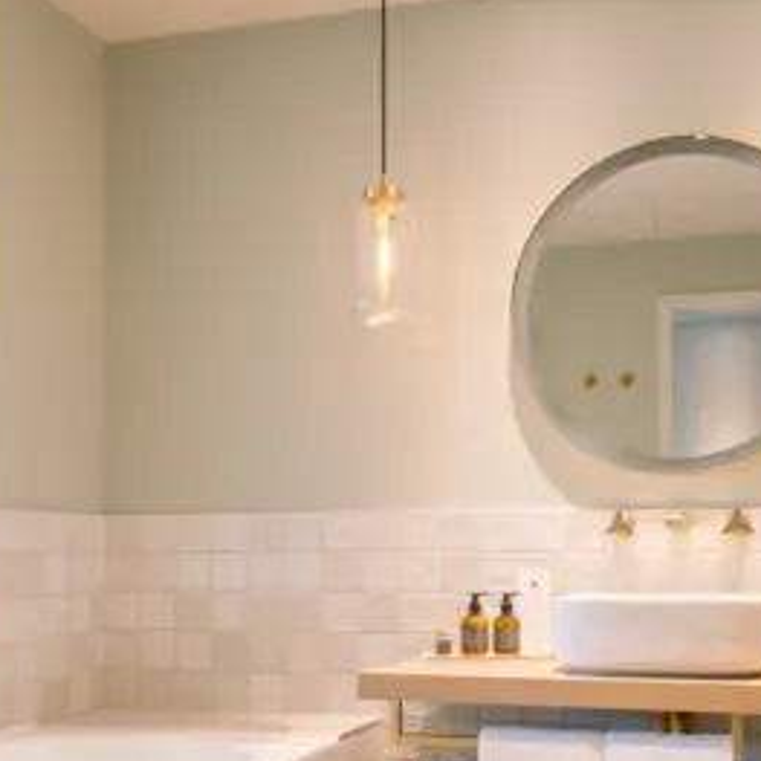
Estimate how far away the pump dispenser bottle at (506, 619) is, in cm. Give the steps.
Opposite edges: (507, 592), (505, 655)
Physical span ≈ 14.2 cm
Span in the image = √((507 - 505)² + (655 - 592)²) = 63 px
Focal length ≈ 1280 px
Depth = focal length × physical span / span in the image = 1280 × 14.2 / 63 = 288.5 cm
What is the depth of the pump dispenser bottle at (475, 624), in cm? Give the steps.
Opposite edges: (475, 592), (474, 655)
Physical span ≈ 14.3 cm
Span in the image = √((475 - 474)² + (655 - 592)²) = 63 px
Depth = focal length × physical span / span in the image = 1280 × 14.3 / 63 = 290.5 cm
